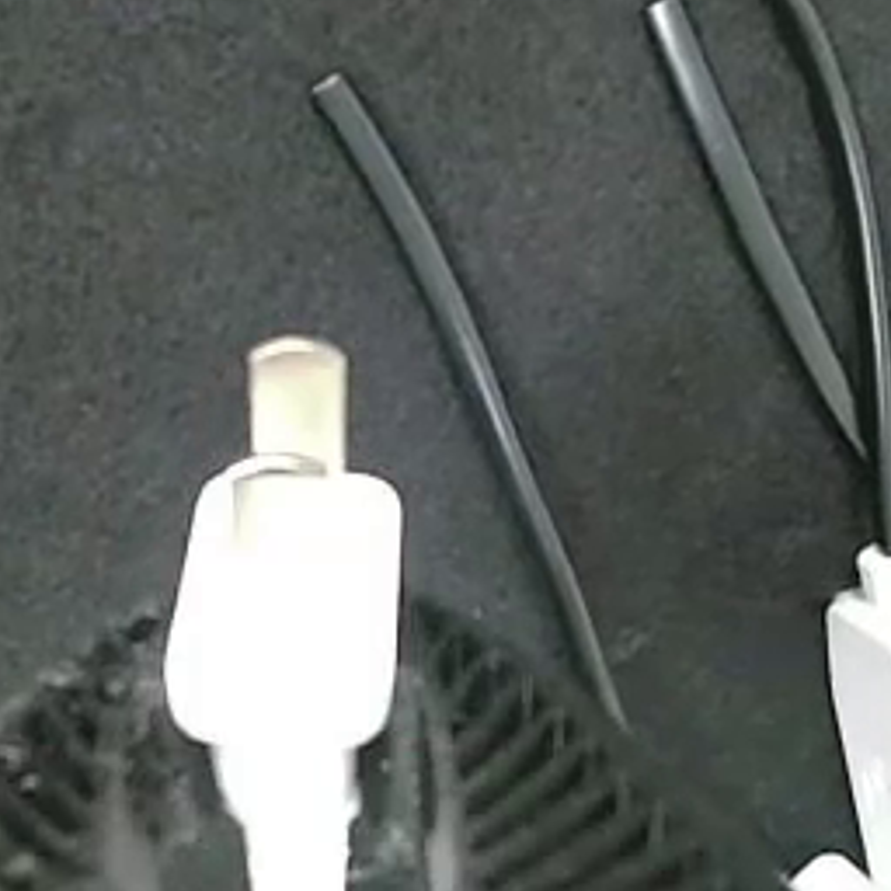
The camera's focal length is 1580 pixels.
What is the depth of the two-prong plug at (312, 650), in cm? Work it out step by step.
Physical size ≈ 1.7 cm
Edges: (172, 630), (393, 662)
Size in pixels = sqrt((393 - 172)^2 + (662 - 630)^2) = 223 px
Distance from the camera = focal length * physical size / size in pixels = 1580 * 1.7 / 223 = 12.0 cm
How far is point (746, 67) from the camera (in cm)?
20.7
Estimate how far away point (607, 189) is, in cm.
20.7
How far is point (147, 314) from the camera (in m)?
0.198
